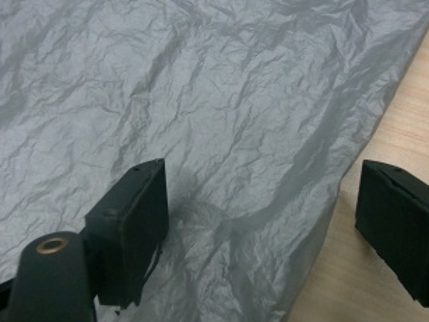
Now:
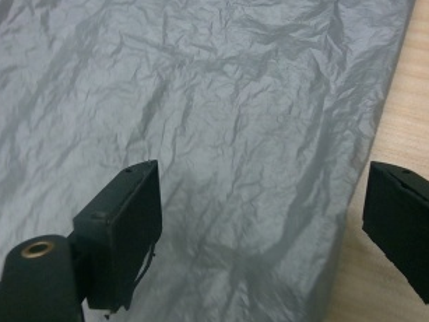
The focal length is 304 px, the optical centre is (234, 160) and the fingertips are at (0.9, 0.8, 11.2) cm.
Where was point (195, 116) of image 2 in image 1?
[204, 77]
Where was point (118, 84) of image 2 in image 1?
[131, 32]
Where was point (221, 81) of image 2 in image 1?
[235, 46]
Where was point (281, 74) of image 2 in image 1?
[296, 46]
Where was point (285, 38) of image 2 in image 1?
[306, 11]
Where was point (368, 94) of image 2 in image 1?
[382, 75]
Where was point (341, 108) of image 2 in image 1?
[352, 87]
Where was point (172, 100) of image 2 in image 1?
[183, 57]
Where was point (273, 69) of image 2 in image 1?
[289, 40]
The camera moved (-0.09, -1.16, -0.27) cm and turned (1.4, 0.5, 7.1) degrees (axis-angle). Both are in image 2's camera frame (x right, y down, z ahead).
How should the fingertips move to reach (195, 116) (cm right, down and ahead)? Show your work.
Match in image 1: (204, 77)
Lens distortion: small
Corrected for the turn = (204, 77) rotated by (-1.4, -0.5, -7.1) degrees = (192, 89)
Disparity in y = 89 - 116 = -27 px
Pixels from centre = 89 - 160 = -71 px
Depth = (focal length × move down - pixels from centre × move ahead) / disparity = (304 × (-1.16) - (-71) × (-0.27)) / (-27) = (-352.64 - 19.17) / (-27) = -371.81 / (-27) = 13.8 cm
Right of the camera = (x - centre x) × depth / focal length = (195 - 234) × 13.8 / 304 = -1.8 cm
Down from the camera = (y - centre y) × depth / focal length = (116 - 160) × 13.8 / 304 = -2.0 cm
From the fingertips = (right, down, depth) - fingertips = (-1.8, -2.0, 13.8) - (0.9, 0.8, 11.2) = (-2.7, -2.8, 2.6) cm
Would closing now pinch that exact spot? no
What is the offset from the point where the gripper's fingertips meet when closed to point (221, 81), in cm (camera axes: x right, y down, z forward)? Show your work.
Match in image 1: (235, 46)
Lens distortion: small
Corrected for the turn = (235, 46) rotated by (-1.4, -0.5, -7.1) degrees = (219, 55)
Disparity in y = 55 - 81 = -26 px
Pixels from centre = 55 - 160 = -105 px
Depth = (focal length × move down - pixels from centre × move ahead) / disparity = (304 × (-1.16) - (-105) × (-0.27)) / (-26) = (-352.64 - 28.35) / (-26) = -380.99 / (-26) = 14.7 cm
Right of the camera = (x - centre x) × depth / focal length = (221 - 234) × 14.7 / 304 = -0.6 cm
Down from the camera = (y - centre y) × depth / focal length = (81 - 160) × 14.7 / 304 = -3.8 cm
From the fingertips = (right, down, depth) - fingertips = (-0.6, -3.8, 14.7) - (0.9, 0.8, 11.2) = (-1.5, -4.6, 3.5) cm
Would closing now pinch that exact spot? no
